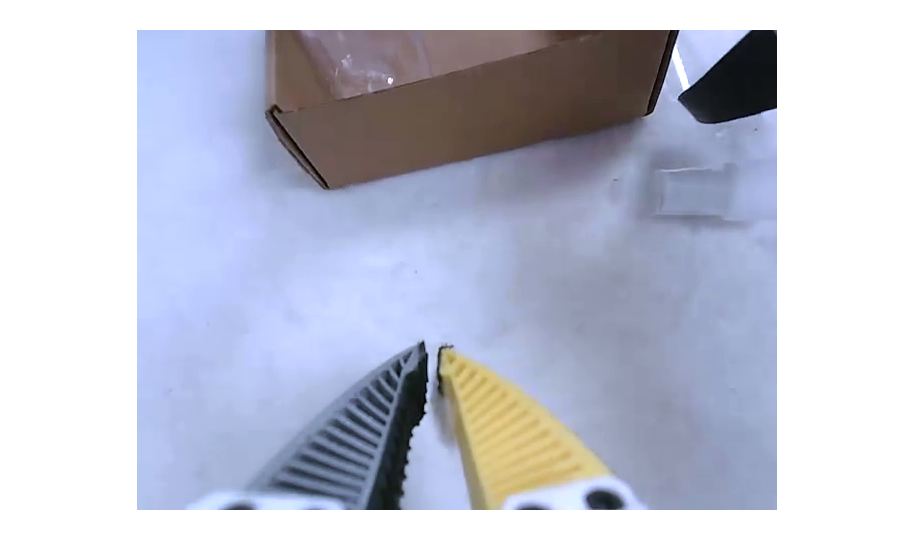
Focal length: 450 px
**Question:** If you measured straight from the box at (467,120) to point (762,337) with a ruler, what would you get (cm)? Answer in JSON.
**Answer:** {"estimate_cm": 13.9}

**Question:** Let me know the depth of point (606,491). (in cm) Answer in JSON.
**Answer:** {"estimate_cm": 7.4}

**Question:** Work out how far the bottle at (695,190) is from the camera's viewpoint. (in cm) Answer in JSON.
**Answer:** {"estimate_cm": 17.7}

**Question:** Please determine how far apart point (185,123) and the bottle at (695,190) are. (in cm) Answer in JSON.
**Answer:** {"estimate_cm": 26.3}

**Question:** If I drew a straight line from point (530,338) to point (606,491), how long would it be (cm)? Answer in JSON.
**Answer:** {"estimate_cm": 10.1}

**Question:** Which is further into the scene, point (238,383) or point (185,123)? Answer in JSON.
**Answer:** {"estimate": "point (185,123)"}

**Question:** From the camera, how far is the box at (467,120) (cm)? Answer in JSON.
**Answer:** {"estimate_cm": 19.0}

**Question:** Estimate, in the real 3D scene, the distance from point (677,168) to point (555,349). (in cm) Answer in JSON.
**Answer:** {"estimate_cm": 9.7}

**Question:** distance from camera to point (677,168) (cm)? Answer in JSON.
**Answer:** {"estimate_cm": 19.5}

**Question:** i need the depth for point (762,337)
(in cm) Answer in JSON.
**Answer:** {"estimate_cm": 16.2}

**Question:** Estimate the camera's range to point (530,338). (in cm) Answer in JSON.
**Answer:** {"estimate_cm": 17.5}

